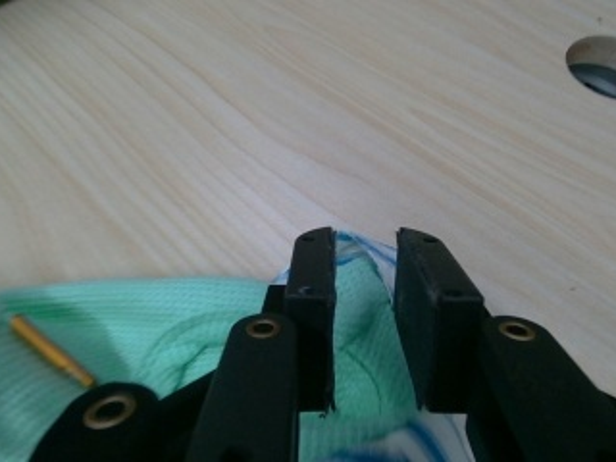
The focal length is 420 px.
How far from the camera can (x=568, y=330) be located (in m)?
0.145

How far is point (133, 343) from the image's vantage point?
0.430 feet

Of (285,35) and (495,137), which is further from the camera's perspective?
(285,35)

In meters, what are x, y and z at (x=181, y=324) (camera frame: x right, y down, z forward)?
(-0.039, 0.029, 0.132)

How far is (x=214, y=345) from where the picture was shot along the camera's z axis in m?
0.130

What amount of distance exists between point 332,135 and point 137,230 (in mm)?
94

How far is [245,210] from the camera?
177 millimetres

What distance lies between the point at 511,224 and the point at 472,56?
100mm

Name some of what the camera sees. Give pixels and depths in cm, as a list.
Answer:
- thin gold pin (49, 351): 12.0 cm
- cloth (156, 326): 13.2 cm

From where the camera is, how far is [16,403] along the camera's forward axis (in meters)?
0.100

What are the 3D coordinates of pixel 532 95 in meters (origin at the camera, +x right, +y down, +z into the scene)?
(0.110, -0.066, 0.199)

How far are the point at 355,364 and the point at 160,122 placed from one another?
14.8 centimetres

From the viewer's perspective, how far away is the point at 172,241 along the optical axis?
17.2cm

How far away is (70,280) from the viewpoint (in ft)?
0.546

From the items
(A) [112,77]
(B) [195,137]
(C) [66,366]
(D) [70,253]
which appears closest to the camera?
(C) [66,366]

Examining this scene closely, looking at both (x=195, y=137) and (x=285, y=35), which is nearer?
(x=195, y=137)

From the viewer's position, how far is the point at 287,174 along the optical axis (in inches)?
7.28

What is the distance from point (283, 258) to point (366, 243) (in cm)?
3.3
